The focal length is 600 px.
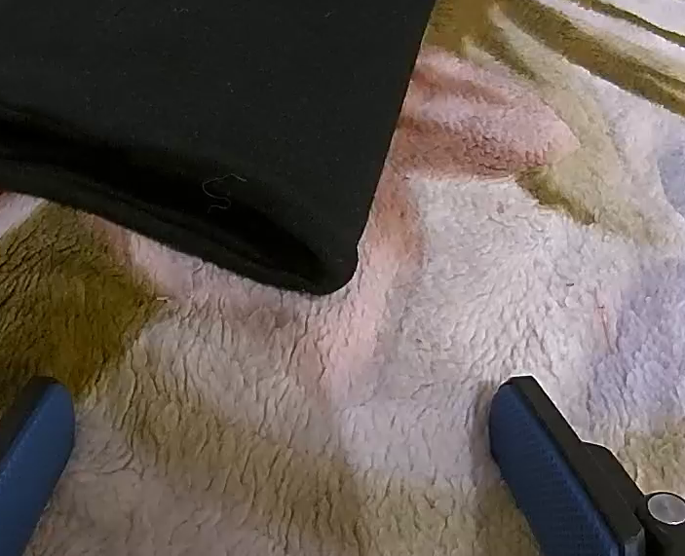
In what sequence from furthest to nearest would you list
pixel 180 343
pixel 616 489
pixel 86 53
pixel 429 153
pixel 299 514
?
pixel 429 153
pixel 86 53
pixel 180 343
pixel 299 514
pixel 616 489

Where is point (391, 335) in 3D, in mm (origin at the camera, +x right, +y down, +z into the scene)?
(10, 12, 128)

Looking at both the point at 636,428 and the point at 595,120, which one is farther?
the point at 595,120

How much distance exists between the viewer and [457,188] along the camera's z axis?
0.515 ft

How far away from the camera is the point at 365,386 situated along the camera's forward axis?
0.393 ft

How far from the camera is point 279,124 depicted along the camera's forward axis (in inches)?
4.97

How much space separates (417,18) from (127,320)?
109 millimetres

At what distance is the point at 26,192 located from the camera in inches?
5.73

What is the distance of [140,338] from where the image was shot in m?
0.121

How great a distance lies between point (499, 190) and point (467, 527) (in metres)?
0.091

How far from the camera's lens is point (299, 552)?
9.6cm

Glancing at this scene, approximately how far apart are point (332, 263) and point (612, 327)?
2.64 inches

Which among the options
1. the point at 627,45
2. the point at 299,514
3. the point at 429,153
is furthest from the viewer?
the point at 627,45

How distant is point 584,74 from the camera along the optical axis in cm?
20.0

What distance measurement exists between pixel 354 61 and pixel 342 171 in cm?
3.5

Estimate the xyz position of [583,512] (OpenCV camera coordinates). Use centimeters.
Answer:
(3.5, 3.4, 7.7)

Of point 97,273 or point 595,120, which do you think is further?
point 595,120

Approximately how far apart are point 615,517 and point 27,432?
0.090 m

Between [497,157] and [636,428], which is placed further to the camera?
[497,157]

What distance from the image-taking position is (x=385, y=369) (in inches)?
4.82

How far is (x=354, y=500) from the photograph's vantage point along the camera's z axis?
0.339 feet

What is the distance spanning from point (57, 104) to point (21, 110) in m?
0.011

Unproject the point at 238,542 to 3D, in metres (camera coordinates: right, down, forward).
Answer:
(-0.017, 0.046, 0.096)
